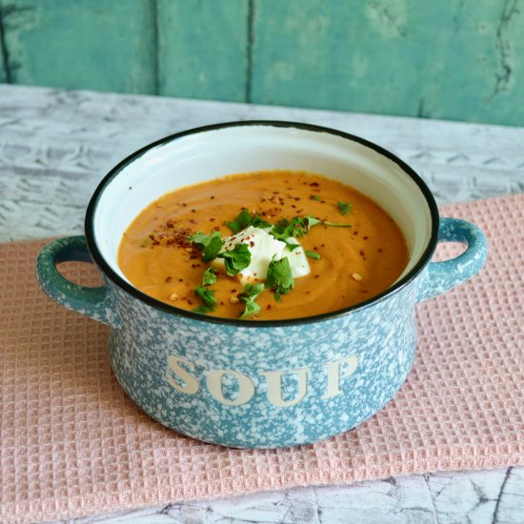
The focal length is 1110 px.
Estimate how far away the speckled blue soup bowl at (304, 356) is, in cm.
44.1
